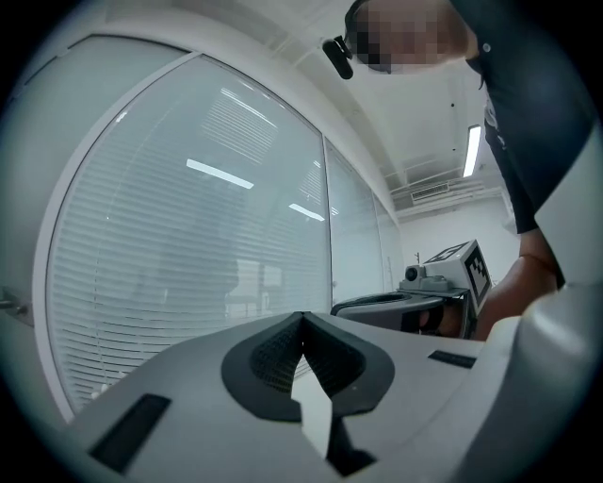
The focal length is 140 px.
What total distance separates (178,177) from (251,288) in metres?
0.42

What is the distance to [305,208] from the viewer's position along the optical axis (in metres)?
0.69

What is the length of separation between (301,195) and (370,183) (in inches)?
55.44

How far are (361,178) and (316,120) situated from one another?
0.77 m

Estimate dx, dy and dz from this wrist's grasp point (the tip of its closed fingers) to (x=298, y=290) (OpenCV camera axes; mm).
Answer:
(-22, 143, 464)

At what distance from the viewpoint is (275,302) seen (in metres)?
0.50

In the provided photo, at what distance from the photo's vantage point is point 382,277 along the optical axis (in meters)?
1.31

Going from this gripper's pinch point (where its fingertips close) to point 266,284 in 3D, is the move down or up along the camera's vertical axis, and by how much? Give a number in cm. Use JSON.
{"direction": "down", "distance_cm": 9.5}

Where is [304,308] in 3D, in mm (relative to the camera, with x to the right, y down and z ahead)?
(14, 279, 577)

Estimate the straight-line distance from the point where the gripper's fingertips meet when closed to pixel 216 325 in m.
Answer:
0.40

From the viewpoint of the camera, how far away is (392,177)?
2.49 metres

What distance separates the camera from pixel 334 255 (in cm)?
77.6

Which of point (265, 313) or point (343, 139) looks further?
point (343, 139)

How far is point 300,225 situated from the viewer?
0.65 meters

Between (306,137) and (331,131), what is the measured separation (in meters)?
0.49

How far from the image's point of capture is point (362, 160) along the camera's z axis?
161.0cm

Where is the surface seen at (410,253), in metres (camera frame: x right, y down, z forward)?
(2.304, 0.221, 2.582)

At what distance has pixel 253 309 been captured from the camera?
438 millimetres

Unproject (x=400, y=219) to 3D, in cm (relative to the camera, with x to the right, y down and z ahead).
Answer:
(226.0, -53.6, 283.2)

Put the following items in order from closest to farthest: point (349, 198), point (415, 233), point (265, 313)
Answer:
point (265, 313) < point (349, 198) < point (415, 233)

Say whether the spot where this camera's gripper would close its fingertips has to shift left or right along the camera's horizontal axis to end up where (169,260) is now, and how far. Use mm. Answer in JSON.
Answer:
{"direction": "left", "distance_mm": 359}

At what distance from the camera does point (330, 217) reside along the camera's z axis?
814 millimetres

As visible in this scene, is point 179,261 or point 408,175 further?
point 408,175

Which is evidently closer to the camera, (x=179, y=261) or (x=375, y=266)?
(x=179, y=261)

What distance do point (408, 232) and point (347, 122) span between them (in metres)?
2.50

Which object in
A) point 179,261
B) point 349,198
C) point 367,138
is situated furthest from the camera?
point 367,138
